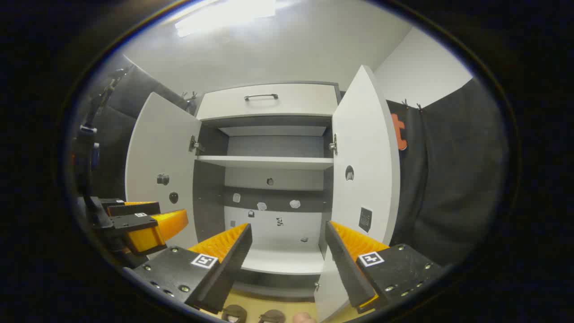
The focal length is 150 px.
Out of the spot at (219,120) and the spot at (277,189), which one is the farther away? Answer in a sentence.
From the camera's viewpoint, the farther of the spot at (219,120) and the spot at (277,189) is the spot at (277,189).
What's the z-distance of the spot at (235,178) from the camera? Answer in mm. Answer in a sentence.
The distance from the camera to the spot at (235,178) is 712 millimeters.
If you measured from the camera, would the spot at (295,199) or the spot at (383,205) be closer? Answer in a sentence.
In the depth comparison of the spot at (295,199) and the spot at (383,205), the closer one is the spot at (383,205).
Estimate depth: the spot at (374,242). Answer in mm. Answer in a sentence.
The spot at (374,242) sits 86 millimeters from the camera.
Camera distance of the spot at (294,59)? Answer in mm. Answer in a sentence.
The photo places the spot at (294,59) at a depth of 1411 millimeters.
